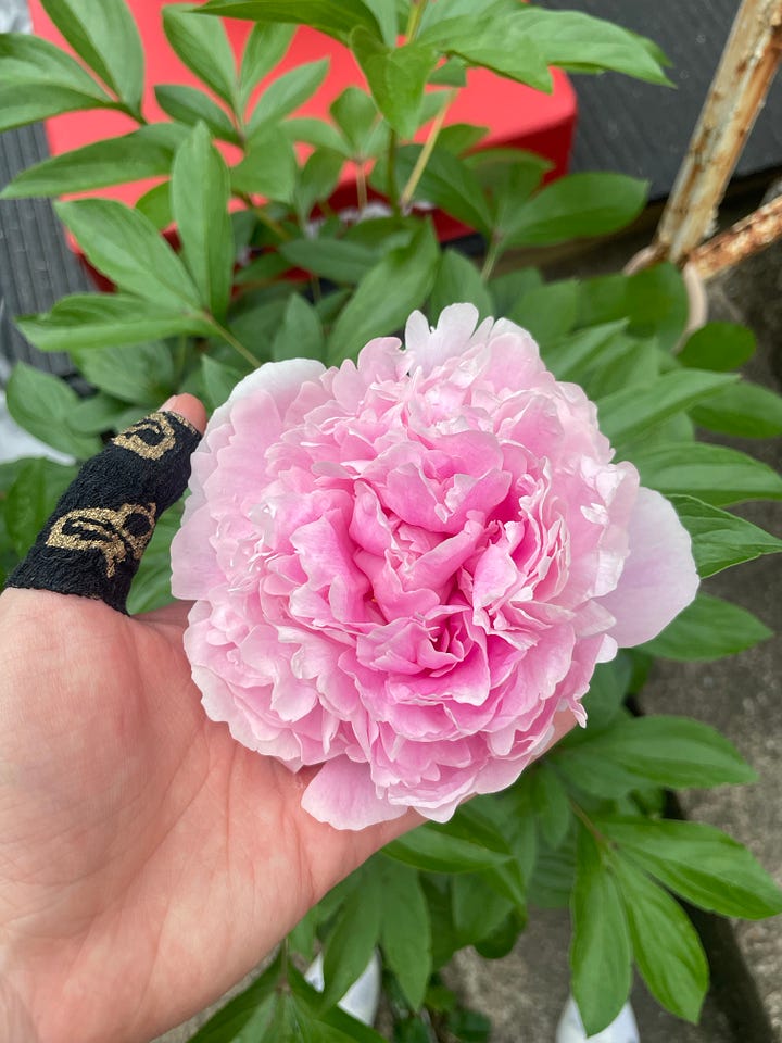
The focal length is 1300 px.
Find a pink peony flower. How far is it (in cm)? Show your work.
Location: (416, 565)
Edges: (212, 717), (594, 422)
Span in pixels = √((594 - 212)² + (717 - 422)²) = 483 px
Actual span ≈ 12.2 cm
Depth = focal length · actual span / span in pixels = 1300 · 12.2 / 483 = 32.8 cm
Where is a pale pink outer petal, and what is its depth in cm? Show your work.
Location: (652, 573)
Edges: (632, 646), (665, 499)
Span in pixels = √((665 - 632)² + (646 - 499)²) = 151 px
Actual span ≈ 3.9 cm
Depth = focal length · actual span / span in pixels = 1300 · 3.9 / 151 = 33.6 cm
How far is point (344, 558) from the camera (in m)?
0.331
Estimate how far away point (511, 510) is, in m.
0.329
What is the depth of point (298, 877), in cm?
38.6
